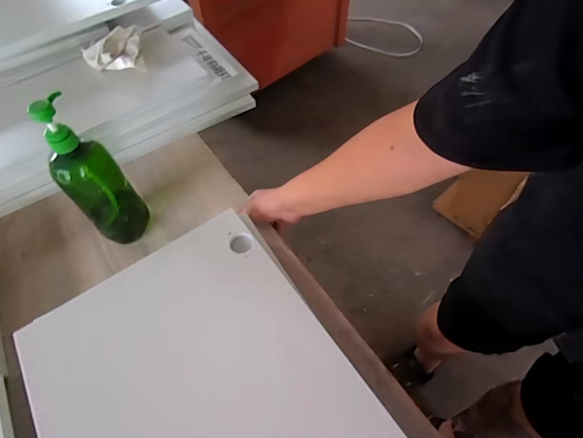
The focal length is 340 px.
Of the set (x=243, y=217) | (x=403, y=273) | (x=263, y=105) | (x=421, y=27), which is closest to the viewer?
(x=243, y=217)

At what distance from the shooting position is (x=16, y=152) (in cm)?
61.7

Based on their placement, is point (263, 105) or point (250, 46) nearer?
point (250, 46)

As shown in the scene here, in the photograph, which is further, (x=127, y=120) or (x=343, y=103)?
(x=343, y=103)

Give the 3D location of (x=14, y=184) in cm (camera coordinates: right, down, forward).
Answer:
(-53.0, -6.6, 62.2)

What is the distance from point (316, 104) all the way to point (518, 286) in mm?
1428

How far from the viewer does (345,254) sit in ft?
4.275

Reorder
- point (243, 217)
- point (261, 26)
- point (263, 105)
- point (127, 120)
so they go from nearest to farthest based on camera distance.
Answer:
point (243, 217), point (127, 120), point (261, 26), point (263, 105)

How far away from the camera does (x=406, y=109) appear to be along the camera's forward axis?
0.391 m

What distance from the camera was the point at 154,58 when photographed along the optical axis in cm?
74.9

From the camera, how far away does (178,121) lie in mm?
727

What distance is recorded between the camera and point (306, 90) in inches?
68.24

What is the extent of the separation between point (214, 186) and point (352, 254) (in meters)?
0.764

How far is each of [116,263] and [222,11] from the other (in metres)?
1.145

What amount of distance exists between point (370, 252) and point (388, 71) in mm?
1017

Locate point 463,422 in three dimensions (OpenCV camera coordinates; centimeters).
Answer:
(39.7, 47.1, 82.4)

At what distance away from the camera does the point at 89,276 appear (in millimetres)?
572

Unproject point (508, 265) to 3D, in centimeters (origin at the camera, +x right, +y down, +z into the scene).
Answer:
(31.0, 6.7, 51.4)

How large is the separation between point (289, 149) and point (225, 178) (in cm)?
105.0

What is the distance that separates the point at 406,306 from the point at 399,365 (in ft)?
0.753

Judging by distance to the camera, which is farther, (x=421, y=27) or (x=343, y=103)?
(x=421, y=27)

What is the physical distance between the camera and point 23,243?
23.47 inches

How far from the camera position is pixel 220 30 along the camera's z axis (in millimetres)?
1370
